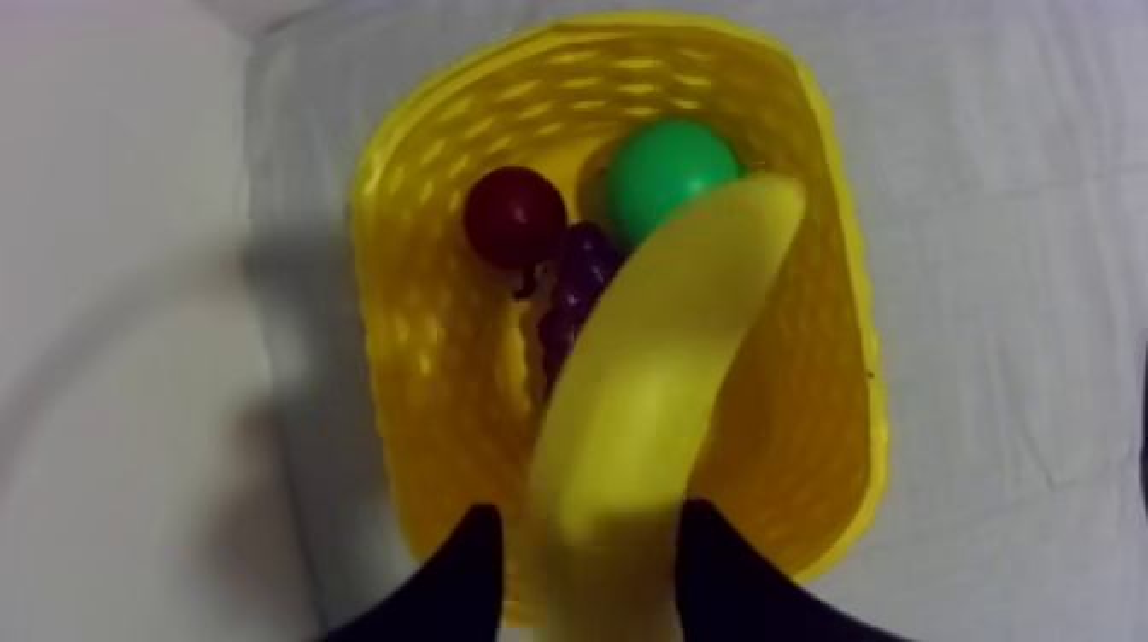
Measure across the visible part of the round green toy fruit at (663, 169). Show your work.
True size ≈ 5.5 cm
Opposite edges: (610, 206), (716, 134)
Size in the image = √((716 - 610)² + (206 - 134)²) = 128 px
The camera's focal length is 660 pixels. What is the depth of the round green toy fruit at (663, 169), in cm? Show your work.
Depth = focal length × true size / size in the image = 660 × 5.5 / 128 = 28.4 cm
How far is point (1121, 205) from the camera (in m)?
0.28
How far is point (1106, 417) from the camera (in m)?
0.29
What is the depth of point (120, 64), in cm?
26.8
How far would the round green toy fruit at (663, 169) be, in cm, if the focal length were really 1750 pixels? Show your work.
Depth = focal length × true size / size in the image = 1750 × 5.5 / 128 = 75.2 cm
